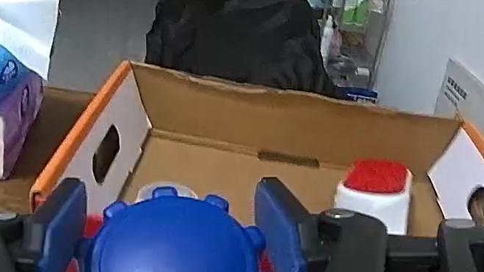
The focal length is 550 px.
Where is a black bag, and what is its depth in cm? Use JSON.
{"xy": [264, 41], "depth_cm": 155.5}
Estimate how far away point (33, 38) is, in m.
0.45
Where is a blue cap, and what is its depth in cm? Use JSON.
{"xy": [169, 267], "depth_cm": 12.3}
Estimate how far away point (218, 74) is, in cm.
155.5
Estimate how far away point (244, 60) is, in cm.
155.5
